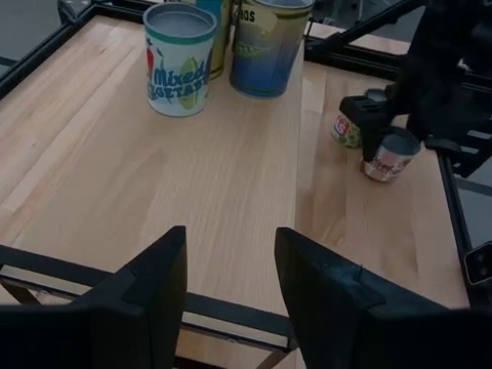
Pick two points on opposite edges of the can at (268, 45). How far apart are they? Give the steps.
Physical size ≈ 6.5 cm
Edge pixels: (233, 39), (298, 51)
Size in the image = √((298 - 233)² + (51 - 39)²) = 66 px
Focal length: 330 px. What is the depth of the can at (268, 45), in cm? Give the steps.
Distance from the camera = focal length × physical size / size in the image = 330 × 6.5 / 66 = 32.5 cm
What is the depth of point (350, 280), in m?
0.070
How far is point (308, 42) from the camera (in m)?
0.703
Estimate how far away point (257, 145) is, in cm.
32.0
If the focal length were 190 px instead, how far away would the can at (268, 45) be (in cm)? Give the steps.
Distance from the camera = focal length × physical size / size in the image = 190 × 6.5 / 66 = 18.7 cm
